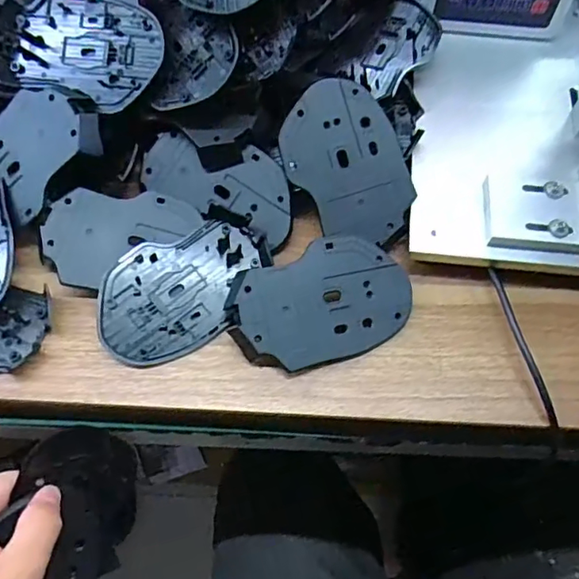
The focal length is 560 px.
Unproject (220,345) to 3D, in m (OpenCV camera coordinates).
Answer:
(-0.043, 0.035, 0.351)

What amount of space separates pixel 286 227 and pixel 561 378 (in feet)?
0.64

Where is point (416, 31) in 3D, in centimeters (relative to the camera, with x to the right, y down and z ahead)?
(9.3, -19.0, 40.8)

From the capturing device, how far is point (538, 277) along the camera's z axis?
1.183 feet

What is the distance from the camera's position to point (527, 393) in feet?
1.09

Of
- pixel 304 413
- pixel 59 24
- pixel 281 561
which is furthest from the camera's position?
pixel 281 561

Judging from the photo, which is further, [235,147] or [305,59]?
[305,59]

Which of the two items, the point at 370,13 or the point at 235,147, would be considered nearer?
the point at 235,147

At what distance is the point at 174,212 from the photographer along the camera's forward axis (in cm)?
37.1

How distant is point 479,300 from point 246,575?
0.34 m

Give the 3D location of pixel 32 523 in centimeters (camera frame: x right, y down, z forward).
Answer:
(-14.4, 13.1, 31.1)

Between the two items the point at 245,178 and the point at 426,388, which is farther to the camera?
the point at 245,178

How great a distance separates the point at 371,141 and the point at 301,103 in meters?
0.05

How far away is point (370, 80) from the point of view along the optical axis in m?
0.40

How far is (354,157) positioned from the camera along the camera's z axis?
1.189ft

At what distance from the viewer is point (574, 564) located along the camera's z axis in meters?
0.51

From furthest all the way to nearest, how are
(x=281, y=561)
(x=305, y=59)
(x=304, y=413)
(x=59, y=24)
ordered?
(x=281, y=561) > (x=305, y=59) > (x=59, y=24) > (x=304, y=413)

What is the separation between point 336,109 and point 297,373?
0.17 metres

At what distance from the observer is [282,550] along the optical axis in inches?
20.31

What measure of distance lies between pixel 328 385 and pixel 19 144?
10.12 inches

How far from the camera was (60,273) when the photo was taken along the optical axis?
13.93 inches

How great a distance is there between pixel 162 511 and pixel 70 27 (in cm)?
87.3

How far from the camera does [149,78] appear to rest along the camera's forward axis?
1.172 ft
